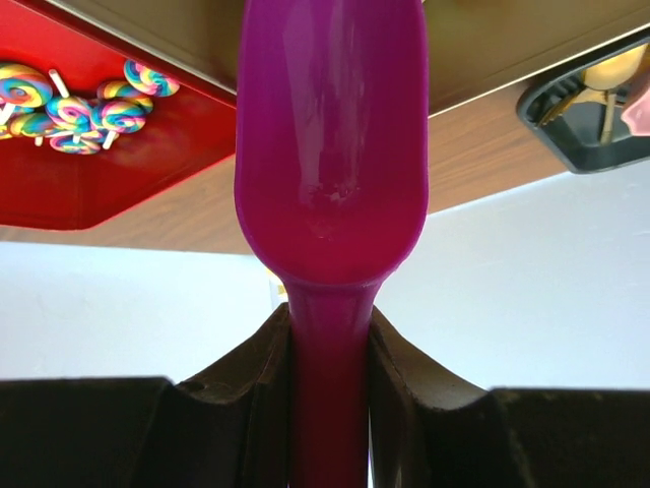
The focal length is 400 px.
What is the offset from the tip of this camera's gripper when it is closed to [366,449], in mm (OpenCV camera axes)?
(10, 37, -40)

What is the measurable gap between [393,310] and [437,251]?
0.377 feet

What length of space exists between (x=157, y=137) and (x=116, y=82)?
34mm

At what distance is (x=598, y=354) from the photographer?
43.8 cm

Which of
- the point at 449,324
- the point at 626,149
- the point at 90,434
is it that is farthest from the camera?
the point at 449,324

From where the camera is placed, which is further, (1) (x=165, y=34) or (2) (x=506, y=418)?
(1) (x=165, y=34)

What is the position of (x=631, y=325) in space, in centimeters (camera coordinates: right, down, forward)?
(31.8, 8.0, 42.1)

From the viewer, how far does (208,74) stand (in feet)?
0.39

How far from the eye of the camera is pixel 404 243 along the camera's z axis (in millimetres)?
102

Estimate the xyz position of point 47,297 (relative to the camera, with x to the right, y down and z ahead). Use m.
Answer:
(-0.370, 0.061, 0.511)

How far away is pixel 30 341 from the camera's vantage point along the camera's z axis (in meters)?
0.49

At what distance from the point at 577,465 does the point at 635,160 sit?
457 mm

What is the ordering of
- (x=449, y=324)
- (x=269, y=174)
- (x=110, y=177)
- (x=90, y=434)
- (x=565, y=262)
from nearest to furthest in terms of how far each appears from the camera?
(x=90, y=434) < (x=269, y=174) < (x=110, y=177) < (x=565, y=262) < (x=449, y=324)

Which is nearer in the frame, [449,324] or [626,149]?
[626,149]

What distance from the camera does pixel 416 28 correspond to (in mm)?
97

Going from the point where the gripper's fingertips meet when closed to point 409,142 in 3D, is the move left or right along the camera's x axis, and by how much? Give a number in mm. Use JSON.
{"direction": "right", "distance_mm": 21}

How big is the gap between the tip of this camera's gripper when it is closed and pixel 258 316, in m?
0.65

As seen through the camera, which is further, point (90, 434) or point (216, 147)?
point (216, 147)

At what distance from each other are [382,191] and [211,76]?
0.07m

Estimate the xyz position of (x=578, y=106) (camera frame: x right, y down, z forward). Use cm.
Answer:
(18.5, -10.9, 29.8)

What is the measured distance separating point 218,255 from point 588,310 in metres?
0.57

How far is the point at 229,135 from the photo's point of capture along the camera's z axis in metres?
0.18

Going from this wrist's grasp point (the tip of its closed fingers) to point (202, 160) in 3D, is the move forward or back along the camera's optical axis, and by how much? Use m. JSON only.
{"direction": "forward", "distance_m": 0.044}

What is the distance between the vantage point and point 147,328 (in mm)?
603

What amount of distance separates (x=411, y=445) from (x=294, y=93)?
80mm

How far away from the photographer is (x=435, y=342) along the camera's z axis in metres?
0.57

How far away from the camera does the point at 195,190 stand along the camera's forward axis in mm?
385
